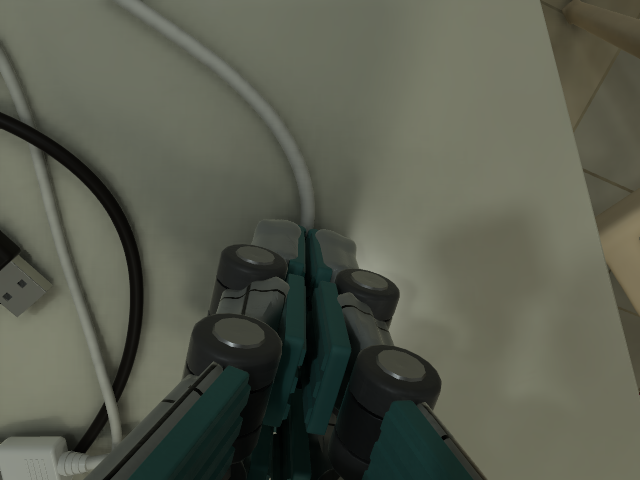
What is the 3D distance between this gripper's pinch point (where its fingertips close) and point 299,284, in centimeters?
3.2

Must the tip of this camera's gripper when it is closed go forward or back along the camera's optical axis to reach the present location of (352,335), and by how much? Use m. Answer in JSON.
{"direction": "back", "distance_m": 0.038}

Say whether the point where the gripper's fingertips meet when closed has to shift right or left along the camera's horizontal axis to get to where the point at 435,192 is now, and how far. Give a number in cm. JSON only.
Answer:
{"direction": "right", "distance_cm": 4.0}

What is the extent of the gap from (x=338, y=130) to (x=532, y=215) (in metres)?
0.06

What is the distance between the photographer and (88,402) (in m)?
0.18

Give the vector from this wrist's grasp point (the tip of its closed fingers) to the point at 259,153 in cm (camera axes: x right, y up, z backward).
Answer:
(-0.8, 4.7, -0.5)

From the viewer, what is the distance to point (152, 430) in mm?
68

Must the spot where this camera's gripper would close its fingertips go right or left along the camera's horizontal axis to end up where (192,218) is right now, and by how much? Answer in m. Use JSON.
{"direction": "left", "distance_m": 0.027}

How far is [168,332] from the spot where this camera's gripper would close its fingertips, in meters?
0.04

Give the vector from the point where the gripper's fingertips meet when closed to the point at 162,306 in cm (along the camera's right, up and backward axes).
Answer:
(-3.7, 0.5, -1.9)

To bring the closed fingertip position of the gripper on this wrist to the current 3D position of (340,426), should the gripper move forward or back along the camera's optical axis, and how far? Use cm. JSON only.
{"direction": "back", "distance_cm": 4.9}

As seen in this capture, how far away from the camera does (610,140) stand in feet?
2.94

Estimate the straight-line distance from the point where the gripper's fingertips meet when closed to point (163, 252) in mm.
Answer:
43

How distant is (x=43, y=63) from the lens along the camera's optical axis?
0.14 m

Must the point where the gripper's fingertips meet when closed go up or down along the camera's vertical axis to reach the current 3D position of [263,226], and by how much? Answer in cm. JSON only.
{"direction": "up", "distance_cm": 2.7}

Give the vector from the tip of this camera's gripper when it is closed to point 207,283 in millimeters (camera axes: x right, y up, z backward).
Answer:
(-24, 11, -17)

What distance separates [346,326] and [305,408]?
0.057 feet

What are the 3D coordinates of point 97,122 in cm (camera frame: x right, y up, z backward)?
(-5.7, 3.0, -14.7)

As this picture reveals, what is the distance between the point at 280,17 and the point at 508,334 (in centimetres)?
11.3

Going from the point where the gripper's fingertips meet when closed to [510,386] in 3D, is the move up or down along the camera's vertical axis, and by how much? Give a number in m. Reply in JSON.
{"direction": "down", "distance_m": 0.023}
